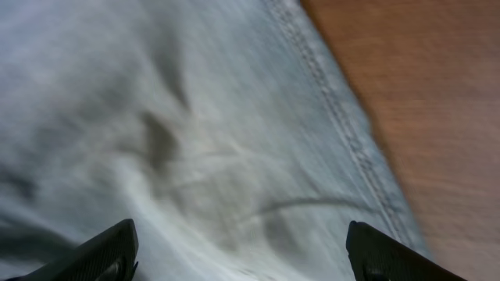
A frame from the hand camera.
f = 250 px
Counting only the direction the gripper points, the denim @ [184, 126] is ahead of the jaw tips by 8.0 centimetres.
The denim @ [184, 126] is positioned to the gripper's left.
